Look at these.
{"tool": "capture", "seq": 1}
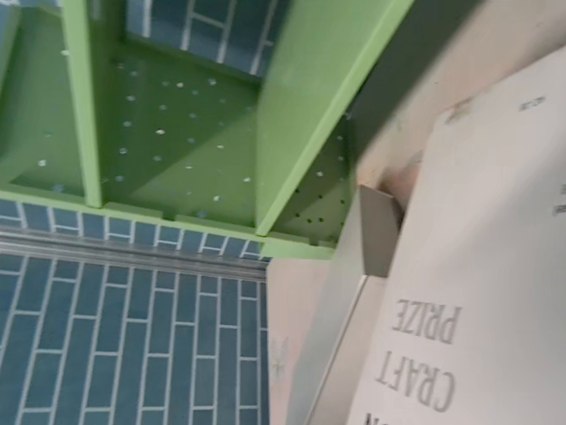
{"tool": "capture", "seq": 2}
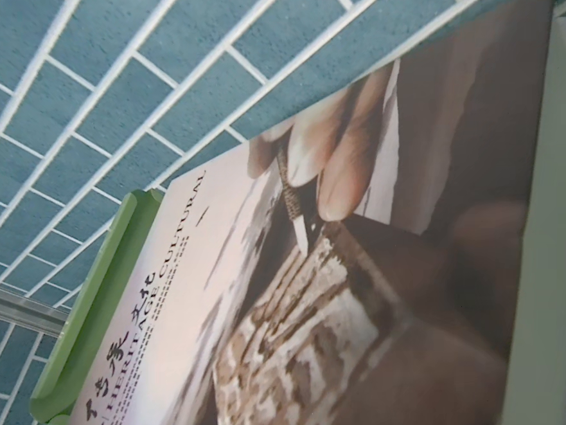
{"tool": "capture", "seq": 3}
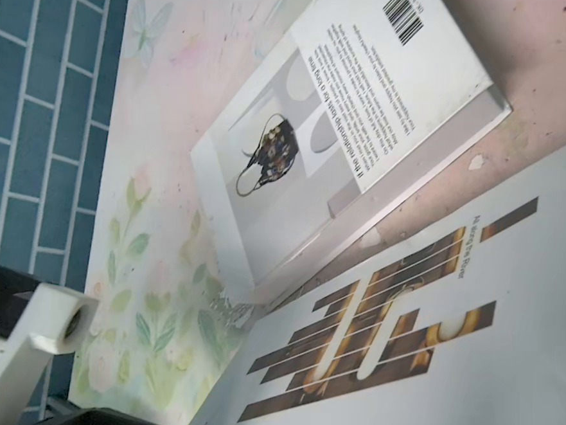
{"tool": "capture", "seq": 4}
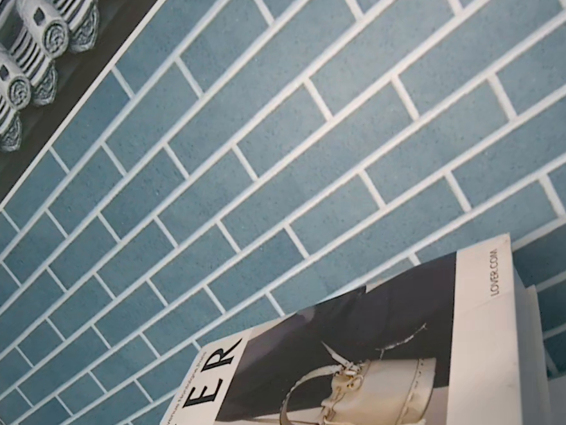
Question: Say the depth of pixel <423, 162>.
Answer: roughly 36.5 centimetres

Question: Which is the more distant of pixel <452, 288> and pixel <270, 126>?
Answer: pixel <270, 126>

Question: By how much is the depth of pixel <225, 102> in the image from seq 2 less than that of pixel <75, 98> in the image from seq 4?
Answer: 10.4 centimetres

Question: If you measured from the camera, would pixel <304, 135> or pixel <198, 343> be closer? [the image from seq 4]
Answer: pixel <304, 135>

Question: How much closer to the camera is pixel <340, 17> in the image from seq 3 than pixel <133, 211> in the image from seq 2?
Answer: 6.8 centimetres

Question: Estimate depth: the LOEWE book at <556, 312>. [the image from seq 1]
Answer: roughly 12.8 centimetres

